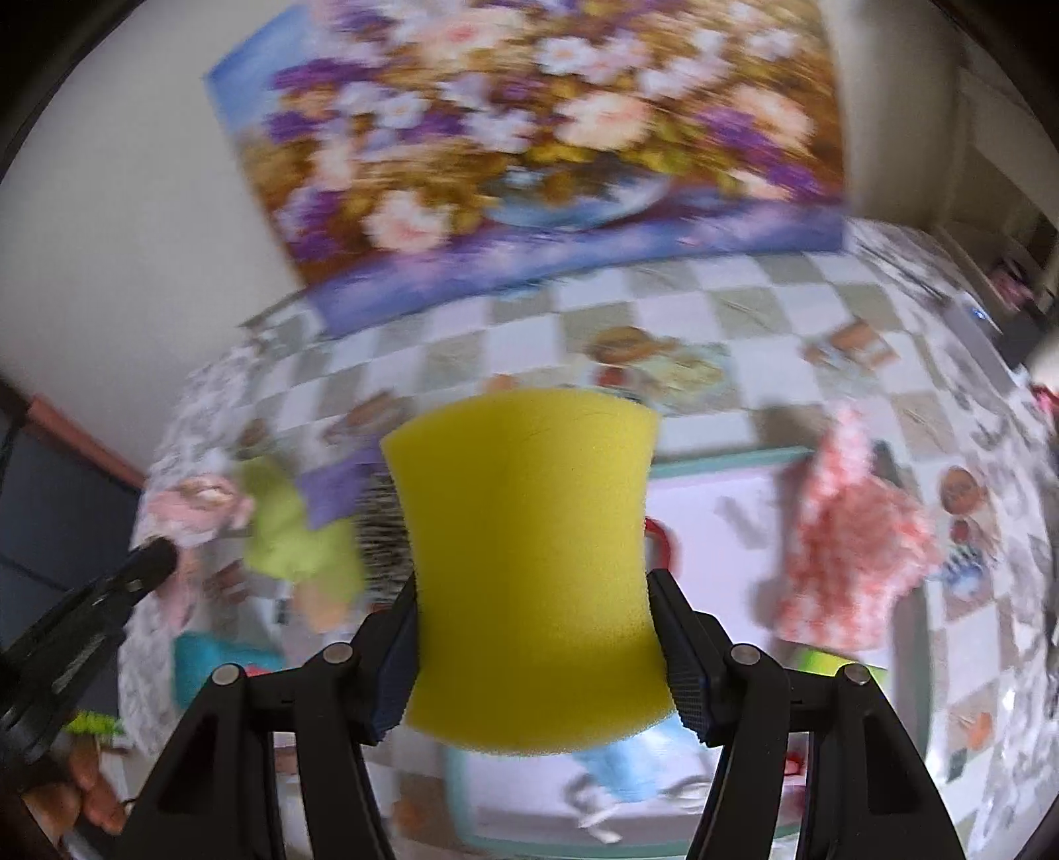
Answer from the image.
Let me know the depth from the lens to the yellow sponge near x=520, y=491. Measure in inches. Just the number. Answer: 3.4
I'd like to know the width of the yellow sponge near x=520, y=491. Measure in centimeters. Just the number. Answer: 5.6
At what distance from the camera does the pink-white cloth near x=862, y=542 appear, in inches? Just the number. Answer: 6.4
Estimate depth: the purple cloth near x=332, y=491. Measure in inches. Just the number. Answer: 11.4
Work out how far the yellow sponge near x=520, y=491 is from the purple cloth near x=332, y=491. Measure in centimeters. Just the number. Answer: 25.7
